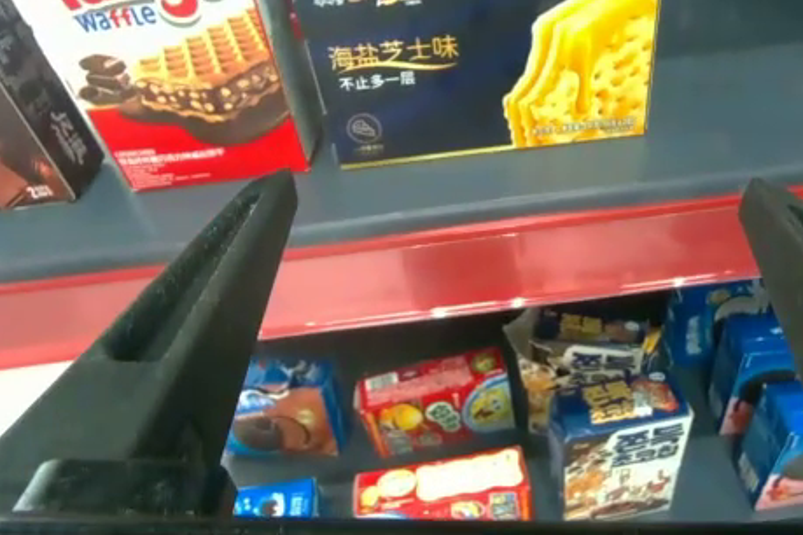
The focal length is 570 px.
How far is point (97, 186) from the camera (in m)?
0.305
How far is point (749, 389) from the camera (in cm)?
52.8
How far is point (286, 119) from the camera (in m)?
0.269
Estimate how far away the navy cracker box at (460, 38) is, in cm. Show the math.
Physical size ≈ 15.8 cm
Edge pixels: (309, 55), (658, 17)
Size in the image = sqrt((658 - 309)^2 + (55 - 17)^2) = 351 px
Depth = focal length * physical size / size in the image = 570 * 15.8 / 351 = 25.7 cm
